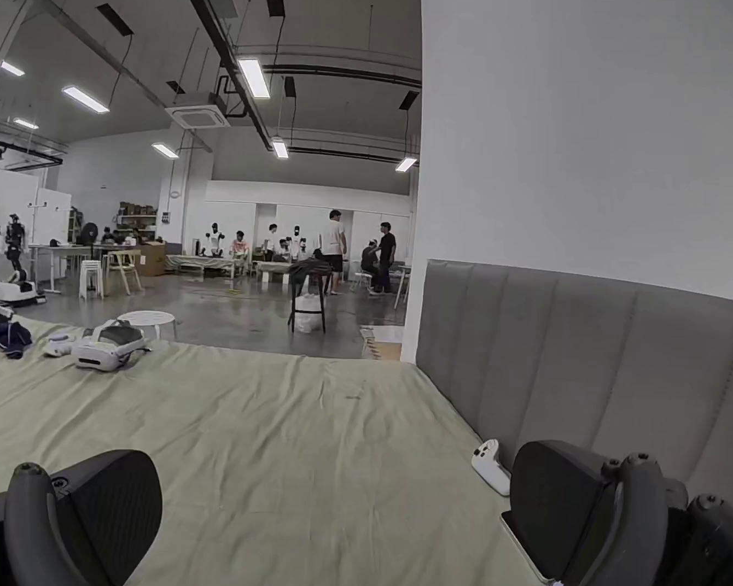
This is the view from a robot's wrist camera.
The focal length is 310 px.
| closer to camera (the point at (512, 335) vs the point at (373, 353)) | point at (512, 335) |
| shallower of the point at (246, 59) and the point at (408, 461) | point at (408, 461) |
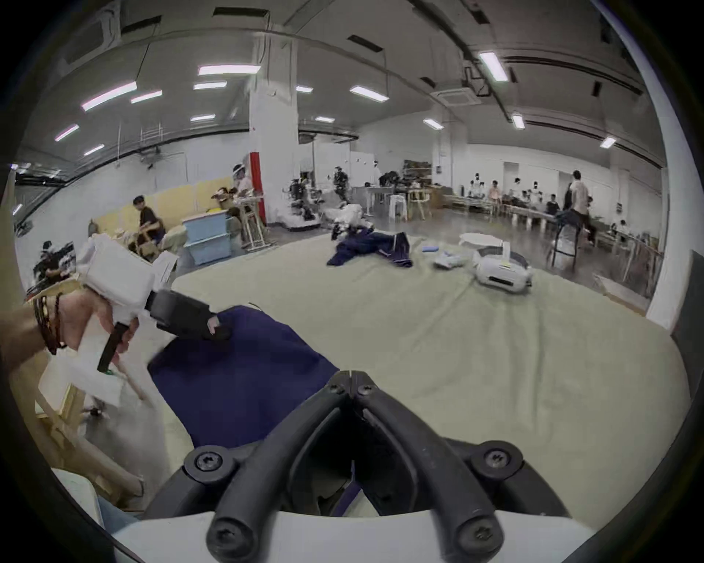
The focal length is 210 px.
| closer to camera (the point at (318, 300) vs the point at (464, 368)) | point at (464, 368) |
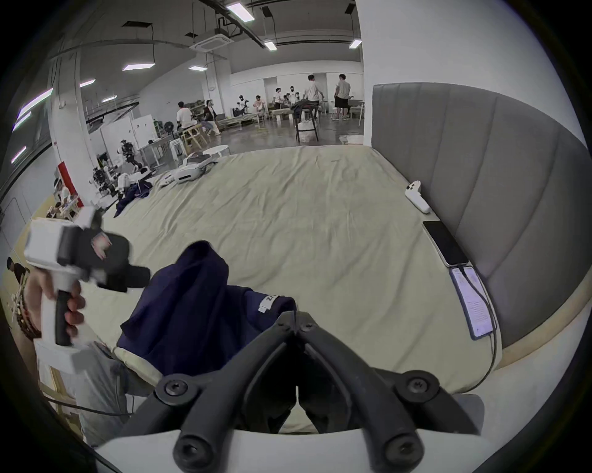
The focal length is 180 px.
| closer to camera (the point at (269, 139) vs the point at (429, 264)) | point at (429, 264) |
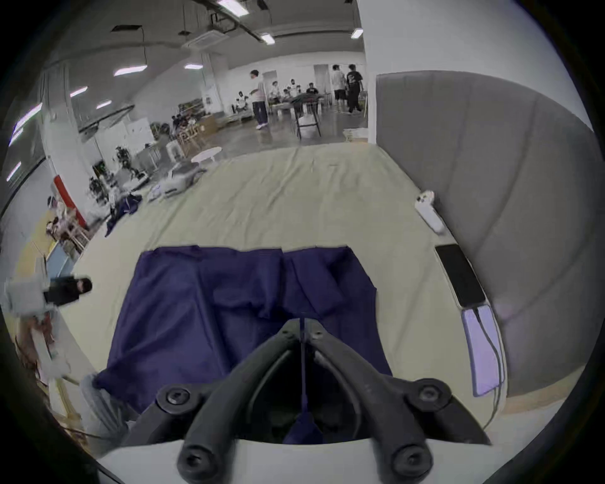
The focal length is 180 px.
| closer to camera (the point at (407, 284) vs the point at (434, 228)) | point at (407, 284) |
